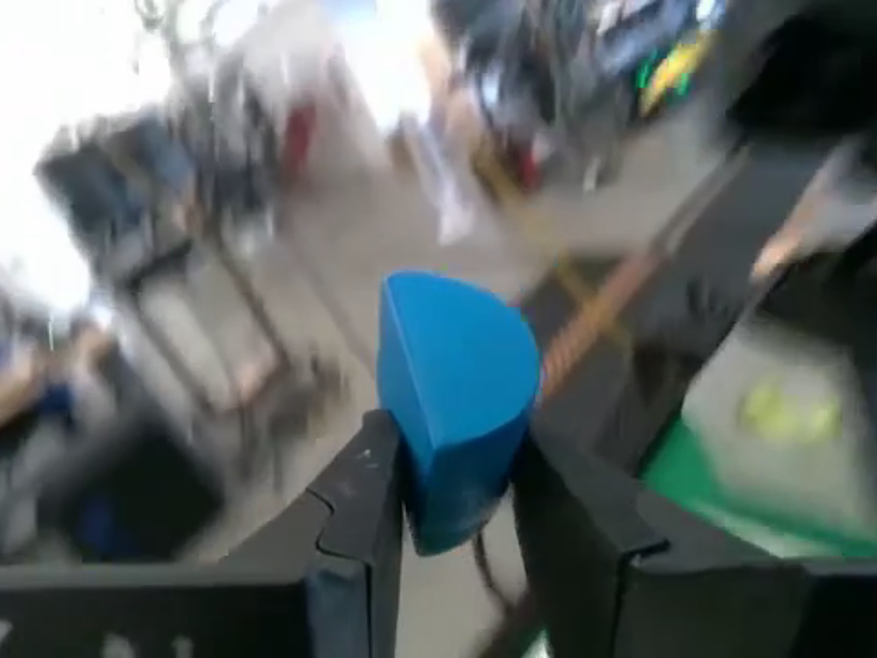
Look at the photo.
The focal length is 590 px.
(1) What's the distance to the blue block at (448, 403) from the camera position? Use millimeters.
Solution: 82mm.
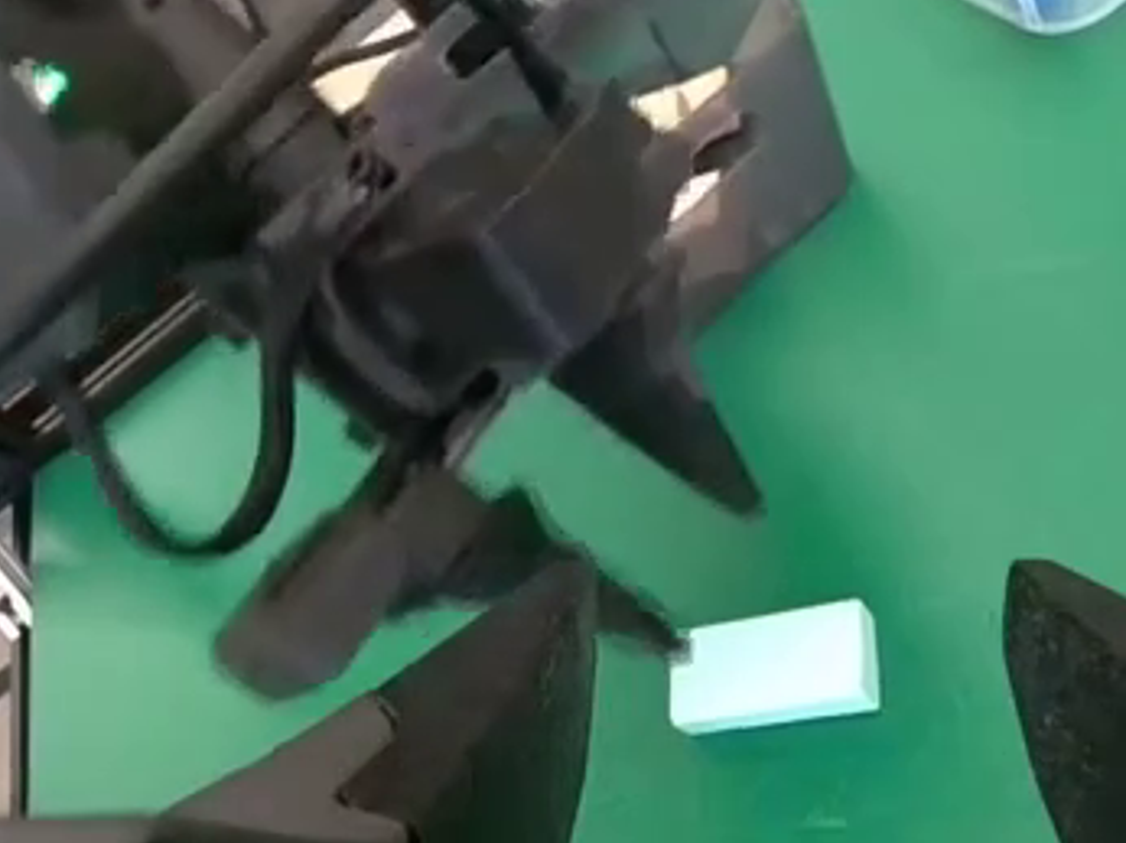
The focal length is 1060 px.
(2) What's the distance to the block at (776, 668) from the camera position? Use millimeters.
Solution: 311mm.
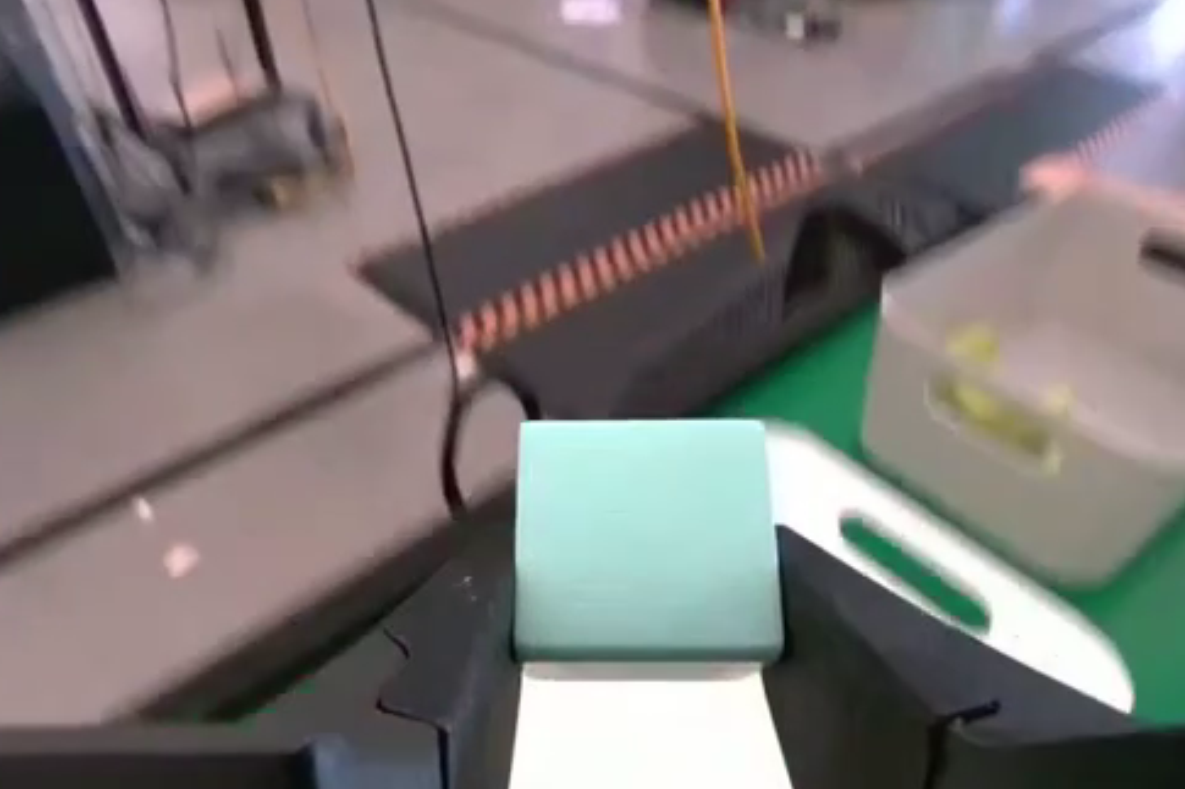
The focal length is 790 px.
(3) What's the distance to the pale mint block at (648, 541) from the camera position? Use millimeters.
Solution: 95mm.
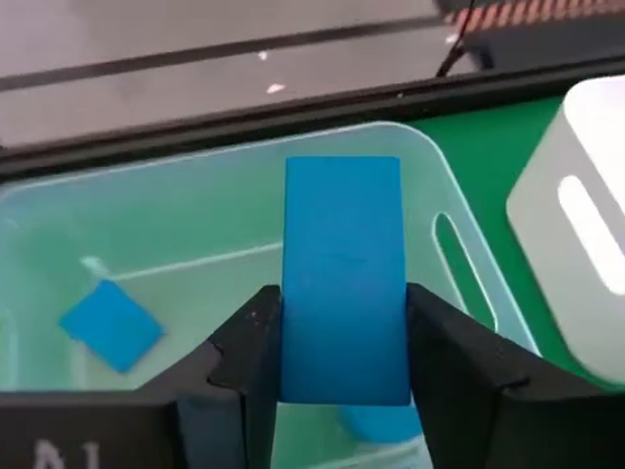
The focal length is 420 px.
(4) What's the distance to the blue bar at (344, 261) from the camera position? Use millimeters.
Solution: 96mm.
